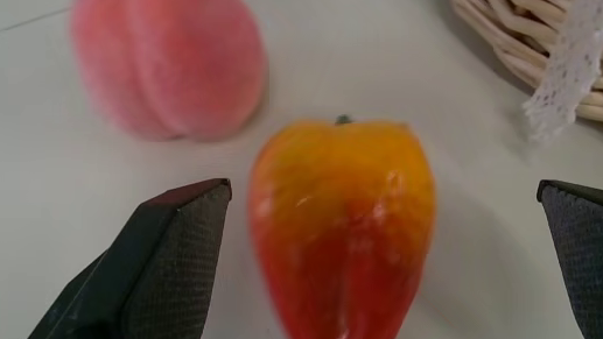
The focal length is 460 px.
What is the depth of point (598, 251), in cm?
8.0
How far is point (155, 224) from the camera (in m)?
0.073
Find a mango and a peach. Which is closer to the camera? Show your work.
Mango: pixel (342, 235), depth ≈ 11.3 cm
Peach: pixel (163, 46), depth ≈ 14.6 cm
Compare the depths: 11.3 < 14.6
Closer to the camera: mango
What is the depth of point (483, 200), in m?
0.163
